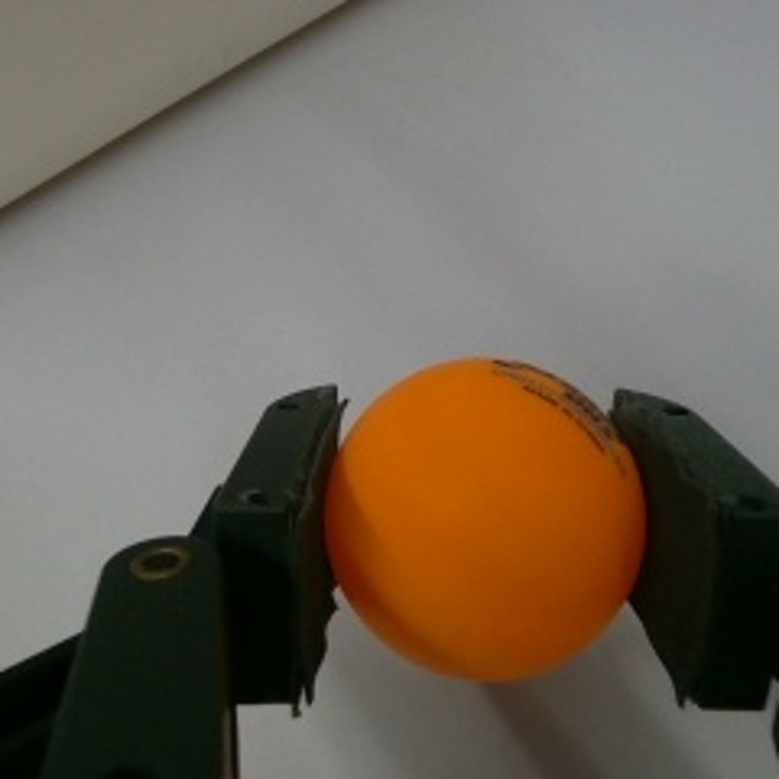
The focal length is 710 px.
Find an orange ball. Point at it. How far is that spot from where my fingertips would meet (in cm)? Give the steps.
Where the fingertips would meet: pixel (460, 430), depth ≈ 11.2 cm
Orange ball: pixel (485, 517), depth ≈ 6.5 cm
Forward = object depth − fingertip depth = 6.5 − 11.2 = -4.7 cm
Right of the fingertips ≈ -0.1 cm
Down from the fingertips ≈ 0.5 cm
Straight-line distance = √(forward² + right² + down²) = √((-4.7)² + (-0.1)² + 0.5²) = 4.7 cm
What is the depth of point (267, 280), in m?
0.168
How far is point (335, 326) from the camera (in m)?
0.160
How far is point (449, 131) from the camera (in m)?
0.185
